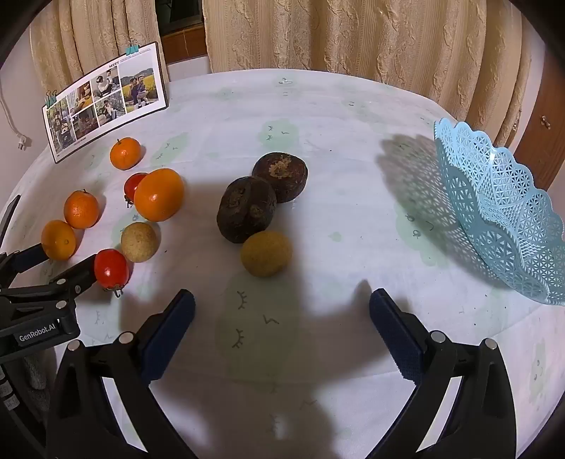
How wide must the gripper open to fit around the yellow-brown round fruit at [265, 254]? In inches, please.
Approx. 1.1 in.
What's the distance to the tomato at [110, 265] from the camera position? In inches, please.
Approx. 4.1 in.
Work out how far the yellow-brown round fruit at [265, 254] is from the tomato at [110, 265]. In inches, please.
Approx. 3.9 in.
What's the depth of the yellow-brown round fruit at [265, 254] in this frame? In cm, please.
Approx. 11.1 cm.
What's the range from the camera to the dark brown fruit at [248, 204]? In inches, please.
Approx. 4.7 in.
